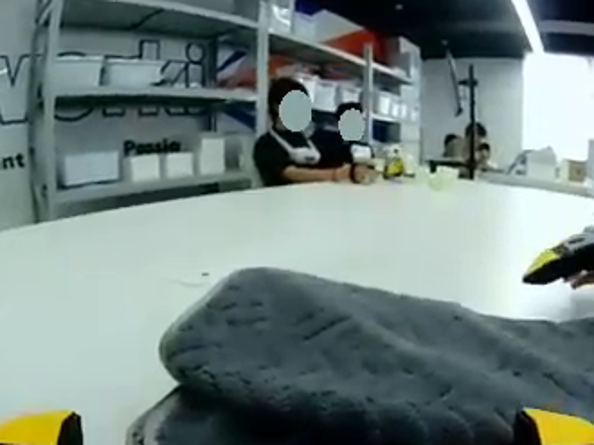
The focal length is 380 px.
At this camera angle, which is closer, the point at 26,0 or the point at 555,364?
the point at 555,364

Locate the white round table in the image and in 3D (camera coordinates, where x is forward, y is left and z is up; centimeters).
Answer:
[20,325], at (29.0, 26.9, -9.4)

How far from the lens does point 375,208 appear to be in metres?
0.93

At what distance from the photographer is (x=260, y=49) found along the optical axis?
2.51 m

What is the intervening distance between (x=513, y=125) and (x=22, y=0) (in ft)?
19.42

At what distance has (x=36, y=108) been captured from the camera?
190.3cm

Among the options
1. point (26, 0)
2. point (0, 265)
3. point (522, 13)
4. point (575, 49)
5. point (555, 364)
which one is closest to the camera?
point (555, 364)

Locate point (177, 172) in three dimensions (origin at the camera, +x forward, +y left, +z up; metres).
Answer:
(2.456, 0.798, 0.344)

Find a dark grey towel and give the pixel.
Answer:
(431, 386)

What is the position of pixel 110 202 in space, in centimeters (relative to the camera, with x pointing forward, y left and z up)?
(239.1, 126.9, 15.2)

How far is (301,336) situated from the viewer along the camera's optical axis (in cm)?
19.6

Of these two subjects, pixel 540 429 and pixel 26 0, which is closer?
pixel 540 429

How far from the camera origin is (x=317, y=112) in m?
3.45

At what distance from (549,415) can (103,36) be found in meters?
2.89

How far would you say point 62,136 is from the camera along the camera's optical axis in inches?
84.21

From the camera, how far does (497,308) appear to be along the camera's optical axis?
34.4cm

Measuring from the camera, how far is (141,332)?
0.30m

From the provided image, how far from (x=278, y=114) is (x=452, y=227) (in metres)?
1.33

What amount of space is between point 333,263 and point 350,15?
4.53 metres
